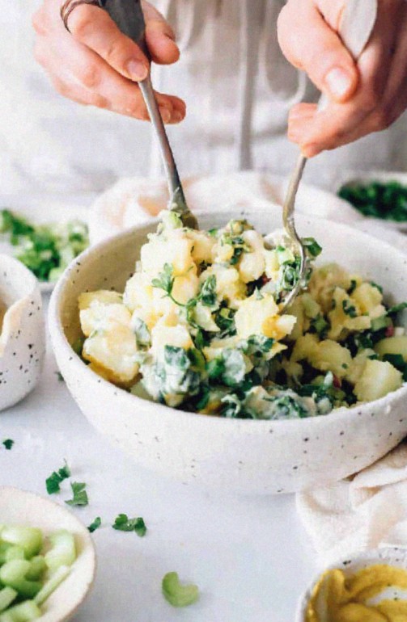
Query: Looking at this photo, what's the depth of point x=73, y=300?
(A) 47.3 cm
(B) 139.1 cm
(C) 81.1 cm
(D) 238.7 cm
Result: (C)
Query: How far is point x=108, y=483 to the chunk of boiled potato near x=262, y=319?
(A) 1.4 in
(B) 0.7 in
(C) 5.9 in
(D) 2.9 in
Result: (C)
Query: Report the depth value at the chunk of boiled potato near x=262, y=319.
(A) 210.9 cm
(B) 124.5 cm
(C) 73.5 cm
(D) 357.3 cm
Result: (C)
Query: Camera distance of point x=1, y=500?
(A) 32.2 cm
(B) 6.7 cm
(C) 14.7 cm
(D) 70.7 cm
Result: (D)
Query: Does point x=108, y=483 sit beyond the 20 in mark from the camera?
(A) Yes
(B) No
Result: (A)
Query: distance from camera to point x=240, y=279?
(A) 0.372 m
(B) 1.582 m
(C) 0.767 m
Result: (C)
